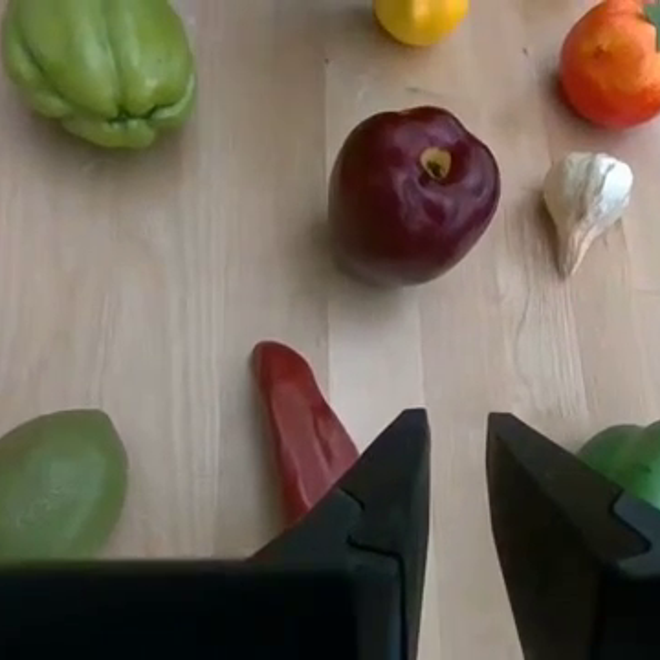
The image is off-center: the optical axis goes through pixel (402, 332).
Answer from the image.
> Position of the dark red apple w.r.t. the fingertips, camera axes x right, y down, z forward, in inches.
(-0.3, -3.2, 4.8)
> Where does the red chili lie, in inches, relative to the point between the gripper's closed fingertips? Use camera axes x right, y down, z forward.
(-1.8, 1.1, 4.8)
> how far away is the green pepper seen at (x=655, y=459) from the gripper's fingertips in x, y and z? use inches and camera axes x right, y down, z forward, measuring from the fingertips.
(3.7, 1.3, 5.4)
